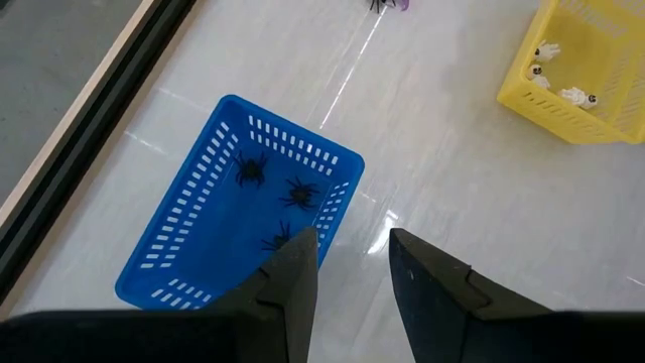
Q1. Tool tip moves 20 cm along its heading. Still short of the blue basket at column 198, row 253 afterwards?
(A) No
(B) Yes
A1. (A)

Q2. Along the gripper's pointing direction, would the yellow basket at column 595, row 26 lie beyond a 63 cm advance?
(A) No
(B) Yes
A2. (A)

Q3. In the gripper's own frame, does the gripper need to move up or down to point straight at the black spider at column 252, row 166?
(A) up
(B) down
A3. (B)

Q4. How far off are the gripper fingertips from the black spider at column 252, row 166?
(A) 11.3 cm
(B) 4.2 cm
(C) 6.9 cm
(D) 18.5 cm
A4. (D)

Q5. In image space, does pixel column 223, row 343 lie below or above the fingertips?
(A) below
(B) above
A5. (A)

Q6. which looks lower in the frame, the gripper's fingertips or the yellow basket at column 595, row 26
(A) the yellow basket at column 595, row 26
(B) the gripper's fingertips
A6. (B)

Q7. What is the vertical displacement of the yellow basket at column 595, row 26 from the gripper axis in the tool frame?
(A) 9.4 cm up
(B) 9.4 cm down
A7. (A)

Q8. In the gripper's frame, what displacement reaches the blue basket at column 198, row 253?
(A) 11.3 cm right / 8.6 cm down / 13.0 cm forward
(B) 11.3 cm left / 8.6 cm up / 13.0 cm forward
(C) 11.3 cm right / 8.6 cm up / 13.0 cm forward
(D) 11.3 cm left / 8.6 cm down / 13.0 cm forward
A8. (D)

